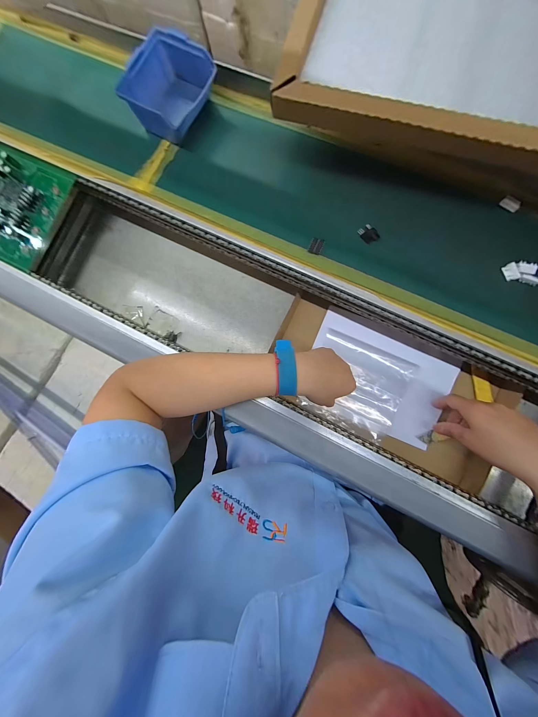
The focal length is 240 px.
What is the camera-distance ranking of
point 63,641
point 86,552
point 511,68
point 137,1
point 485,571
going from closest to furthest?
1. point 63,641
2. point 86,552
3. point 511,68
4. point 485,571
5. point 137,1

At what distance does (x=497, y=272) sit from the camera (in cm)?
29.1

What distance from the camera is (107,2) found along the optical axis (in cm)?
39.0

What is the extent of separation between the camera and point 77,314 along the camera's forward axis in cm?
33.2

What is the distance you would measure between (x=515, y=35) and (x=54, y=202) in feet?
1.940

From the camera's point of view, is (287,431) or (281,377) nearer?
(281,377)

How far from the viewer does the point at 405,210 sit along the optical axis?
0.306 meters

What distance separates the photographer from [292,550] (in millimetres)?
205

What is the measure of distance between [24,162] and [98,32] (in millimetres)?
252

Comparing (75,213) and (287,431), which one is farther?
(75,213)

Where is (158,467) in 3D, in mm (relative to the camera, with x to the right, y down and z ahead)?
(-100, 99, 216)

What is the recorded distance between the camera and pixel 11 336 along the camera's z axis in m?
0.611

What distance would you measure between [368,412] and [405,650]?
10.80 inches

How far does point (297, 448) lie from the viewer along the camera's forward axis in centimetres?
28.9

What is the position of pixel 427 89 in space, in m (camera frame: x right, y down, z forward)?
(0.157, -0.267, 0.237)

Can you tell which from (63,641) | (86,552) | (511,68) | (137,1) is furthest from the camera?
(137,1)

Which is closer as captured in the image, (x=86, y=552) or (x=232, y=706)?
(x=232, y=706)

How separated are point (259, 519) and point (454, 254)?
381mm

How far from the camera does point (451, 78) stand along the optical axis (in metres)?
0.235

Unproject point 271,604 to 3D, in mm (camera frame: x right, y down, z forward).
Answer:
(1, 139, 135)

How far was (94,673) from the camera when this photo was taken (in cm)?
10.0

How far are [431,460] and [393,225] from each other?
0.364m

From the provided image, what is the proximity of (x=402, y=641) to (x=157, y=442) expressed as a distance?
0.229 metres
